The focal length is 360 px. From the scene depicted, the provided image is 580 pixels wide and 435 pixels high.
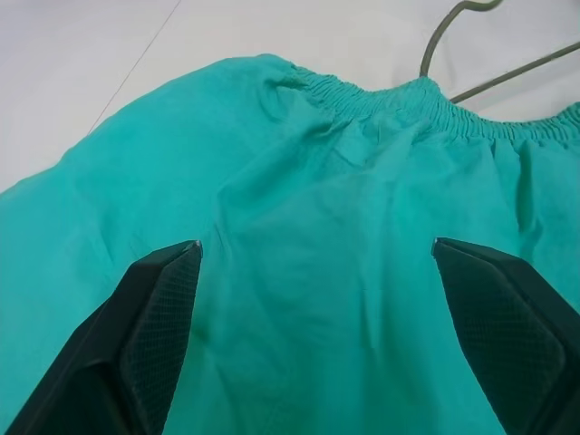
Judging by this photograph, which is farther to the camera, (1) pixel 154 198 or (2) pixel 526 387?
(1) pixel 154 198

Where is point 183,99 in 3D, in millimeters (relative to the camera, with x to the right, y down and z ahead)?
(-64, -72, 212)

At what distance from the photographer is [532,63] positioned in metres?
0.238

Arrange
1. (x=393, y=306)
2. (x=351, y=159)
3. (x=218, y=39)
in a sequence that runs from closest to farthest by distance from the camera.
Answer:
(x=393, y=306) → (x=351, y=159) → (x=218, y=39)

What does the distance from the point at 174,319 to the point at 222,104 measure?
15.9 cm

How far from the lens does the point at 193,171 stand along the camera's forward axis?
0.638 feet

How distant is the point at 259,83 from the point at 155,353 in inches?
7.18

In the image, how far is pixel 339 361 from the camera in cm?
13.9

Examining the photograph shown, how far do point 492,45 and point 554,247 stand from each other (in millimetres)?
173

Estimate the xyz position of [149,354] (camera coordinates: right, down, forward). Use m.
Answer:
(-0.027, 0.026, 0.068)

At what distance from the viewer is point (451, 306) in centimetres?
9.8

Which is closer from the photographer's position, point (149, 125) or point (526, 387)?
point (526, 387)

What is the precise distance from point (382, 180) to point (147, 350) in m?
0.140

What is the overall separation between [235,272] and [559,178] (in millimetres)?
164

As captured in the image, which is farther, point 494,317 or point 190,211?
point 190,211

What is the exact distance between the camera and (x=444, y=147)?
0.195m

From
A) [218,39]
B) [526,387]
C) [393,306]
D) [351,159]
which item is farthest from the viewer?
[218,39]

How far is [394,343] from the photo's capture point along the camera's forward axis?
0.138 metres

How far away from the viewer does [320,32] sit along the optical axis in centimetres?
29.6

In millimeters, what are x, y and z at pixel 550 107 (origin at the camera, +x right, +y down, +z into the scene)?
(160, -70, 218)

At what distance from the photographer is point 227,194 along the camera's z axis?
0.592 ft

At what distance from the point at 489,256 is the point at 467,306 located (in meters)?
0.015

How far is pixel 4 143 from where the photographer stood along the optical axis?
25.7cm
